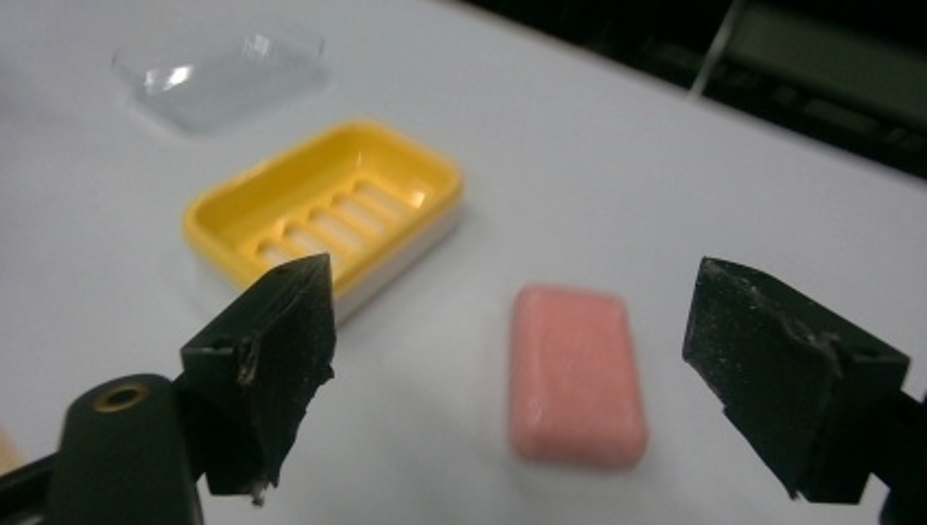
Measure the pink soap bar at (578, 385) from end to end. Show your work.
Physical span ≈ 7.4 cm
Edge pixels: (576, 463), (582, 292)
Apparent span = √((582 − 576)² + (463 − 292)²) = 171 px
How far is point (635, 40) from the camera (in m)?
1.524
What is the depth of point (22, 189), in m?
0.279
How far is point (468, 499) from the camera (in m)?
0.186
